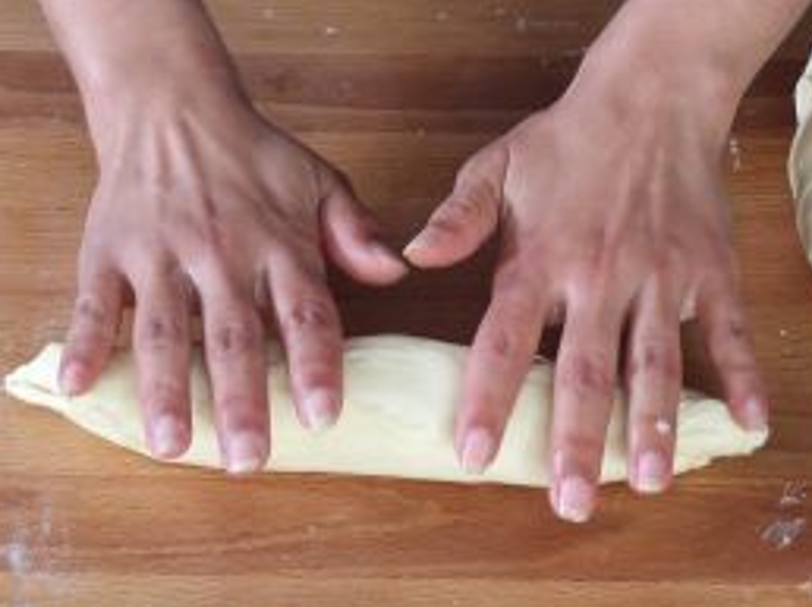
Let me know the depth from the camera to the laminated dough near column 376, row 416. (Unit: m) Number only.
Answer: 1.42
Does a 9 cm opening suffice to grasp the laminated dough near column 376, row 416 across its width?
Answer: Yep.
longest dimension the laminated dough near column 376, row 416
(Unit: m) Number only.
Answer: 0.32
